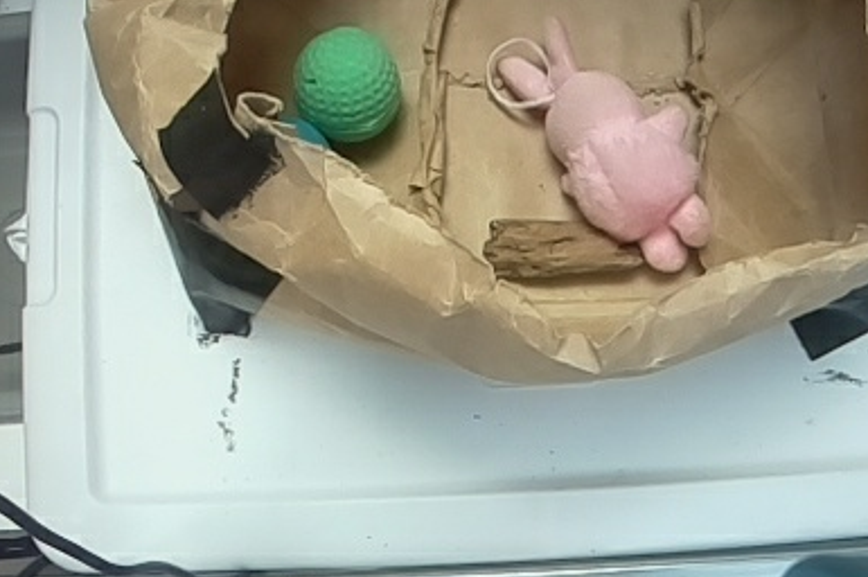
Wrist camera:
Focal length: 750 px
Question: i wonder if the green knitted ball is wider than 1.8 cm
Reply YES or NO.
Answer: YES

Question: Distance between the green knitted ball seen at column 348, row 82 and the pink bunny seen at column 634, row 172 please
A rough figure will do.
Answer: 11 cm

